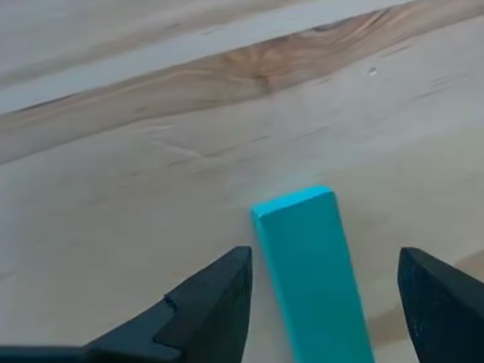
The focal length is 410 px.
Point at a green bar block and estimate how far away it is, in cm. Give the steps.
Position in the image: (315, 297)
Opposite edges: (282, 313), (358, 290)
Size in the image = √((358 - 282)² + (313 - 290)²) = 79 px
True size ≈ 2.5 cm
Distance = focal length × true size / size in the image = 410 × 2.5 / 79 = 13.0 cm
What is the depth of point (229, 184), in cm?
13.1
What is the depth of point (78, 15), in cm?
11.2
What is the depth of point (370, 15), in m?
0.134
